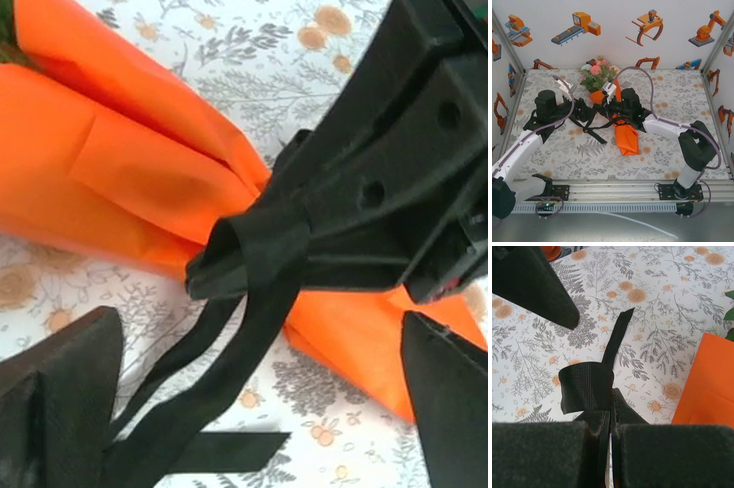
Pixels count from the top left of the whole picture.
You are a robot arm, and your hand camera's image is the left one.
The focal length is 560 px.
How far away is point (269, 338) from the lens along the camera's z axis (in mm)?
183

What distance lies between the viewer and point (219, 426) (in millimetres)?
360

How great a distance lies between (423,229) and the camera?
0.175 meters

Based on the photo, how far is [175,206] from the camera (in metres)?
0.325

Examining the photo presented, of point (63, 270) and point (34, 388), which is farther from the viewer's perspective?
point (63, 270)

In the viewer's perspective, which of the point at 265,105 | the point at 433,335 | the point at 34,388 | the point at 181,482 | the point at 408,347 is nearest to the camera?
the point at 34,388

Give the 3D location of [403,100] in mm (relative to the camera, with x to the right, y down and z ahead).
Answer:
(44, -39, 152)

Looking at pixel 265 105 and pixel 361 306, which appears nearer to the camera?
pixel 361 306

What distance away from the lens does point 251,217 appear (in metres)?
0.178

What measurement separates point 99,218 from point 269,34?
11.78 inches

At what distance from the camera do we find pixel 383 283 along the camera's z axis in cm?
20.6

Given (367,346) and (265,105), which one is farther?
(265,105)

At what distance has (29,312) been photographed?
35.3cm

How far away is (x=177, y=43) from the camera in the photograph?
48.3 cm

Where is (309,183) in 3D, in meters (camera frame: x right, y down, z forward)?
(0.021, -0.019, 0.176)

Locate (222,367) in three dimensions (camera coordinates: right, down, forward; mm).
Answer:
(-7, 43, 193)

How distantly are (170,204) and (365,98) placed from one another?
182mm

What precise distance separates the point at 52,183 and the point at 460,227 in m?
0.213

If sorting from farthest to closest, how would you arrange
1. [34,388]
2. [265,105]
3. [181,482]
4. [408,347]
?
[265,105] → [181,482] → [408,347] → [34,388]

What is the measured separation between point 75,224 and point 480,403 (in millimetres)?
255

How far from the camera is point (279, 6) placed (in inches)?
21.35

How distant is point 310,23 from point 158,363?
14.69 inches

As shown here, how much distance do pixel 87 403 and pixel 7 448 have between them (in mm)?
36
